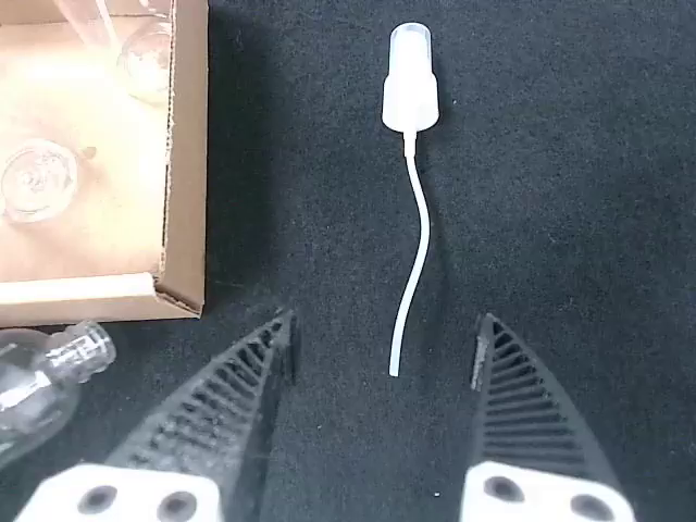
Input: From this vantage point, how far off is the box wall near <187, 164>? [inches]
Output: around 7.5 inches
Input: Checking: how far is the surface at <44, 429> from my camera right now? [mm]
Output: around 179 millimeters
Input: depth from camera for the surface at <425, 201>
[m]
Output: around 0.201 meters
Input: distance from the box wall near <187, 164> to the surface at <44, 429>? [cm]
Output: around 10.9 centimeters
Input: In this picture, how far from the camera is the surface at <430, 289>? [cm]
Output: around 19.3 centimeters
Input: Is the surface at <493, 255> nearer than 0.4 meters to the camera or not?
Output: yep
